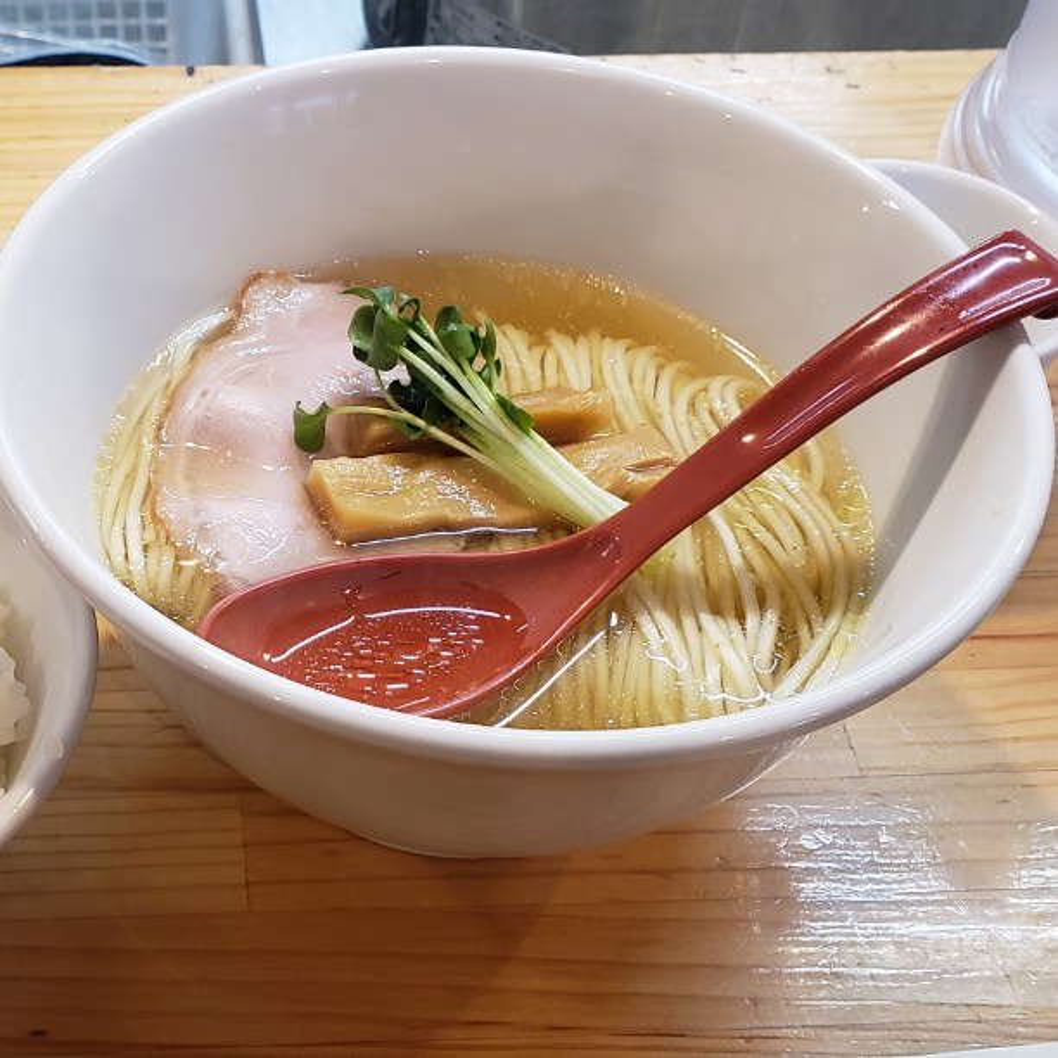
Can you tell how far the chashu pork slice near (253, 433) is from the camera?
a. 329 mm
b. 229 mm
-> a. 329 mm
